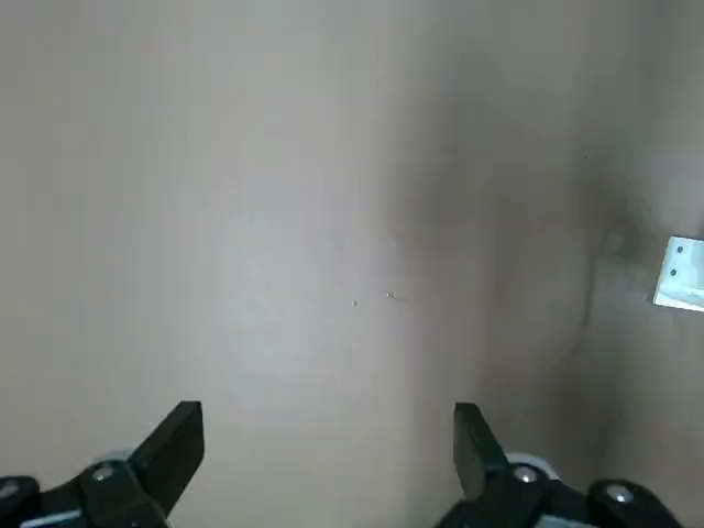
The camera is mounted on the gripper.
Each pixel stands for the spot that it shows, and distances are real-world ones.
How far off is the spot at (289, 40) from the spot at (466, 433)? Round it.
57 centimetres

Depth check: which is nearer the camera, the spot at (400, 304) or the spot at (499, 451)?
the spot at (499, 451)

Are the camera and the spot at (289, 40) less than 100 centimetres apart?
yes

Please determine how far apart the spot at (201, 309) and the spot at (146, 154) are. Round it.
23 centimetres

